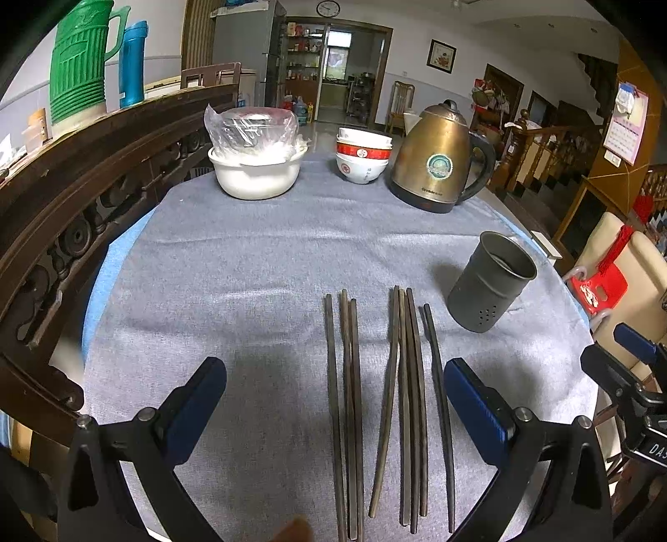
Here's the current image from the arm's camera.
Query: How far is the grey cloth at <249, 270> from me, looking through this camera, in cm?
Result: 29.9 cm
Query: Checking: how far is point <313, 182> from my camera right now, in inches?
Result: 19.4 in
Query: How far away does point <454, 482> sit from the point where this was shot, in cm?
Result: 15.6 cm
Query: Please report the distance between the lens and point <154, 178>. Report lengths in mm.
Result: 388 mm
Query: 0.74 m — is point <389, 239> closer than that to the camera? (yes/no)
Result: yes
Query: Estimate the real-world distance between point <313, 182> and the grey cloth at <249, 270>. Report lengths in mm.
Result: 280 mm
